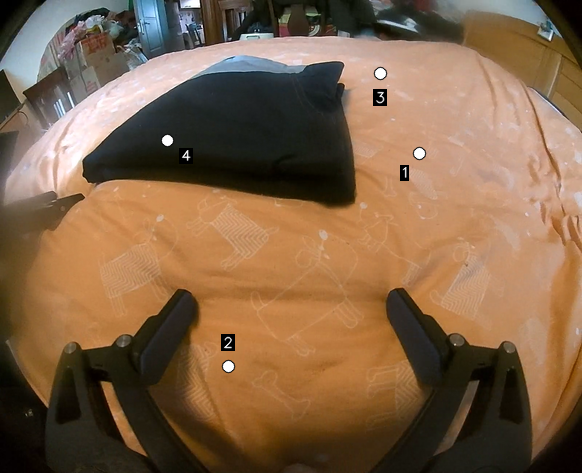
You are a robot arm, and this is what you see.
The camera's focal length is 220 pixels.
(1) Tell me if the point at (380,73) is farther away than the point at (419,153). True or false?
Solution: True.
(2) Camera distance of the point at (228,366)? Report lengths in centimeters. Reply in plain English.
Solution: Measured from the camera, the point at (228,366) is 9 centimeters away.
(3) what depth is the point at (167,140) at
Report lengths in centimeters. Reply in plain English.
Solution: The depth of the point at (167,140) is 17 centimeters.
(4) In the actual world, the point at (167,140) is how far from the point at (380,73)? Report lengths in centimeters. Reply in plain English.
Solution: A string stretched from the point at (167,140) to the point at (380,73) would measure 45 centimeters.
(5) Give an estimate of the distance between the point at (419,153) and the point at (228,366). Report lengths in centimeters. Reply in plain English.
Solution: The segment joining the point at (419,153) and the point at (228,366) has a length of 24 centimeters.
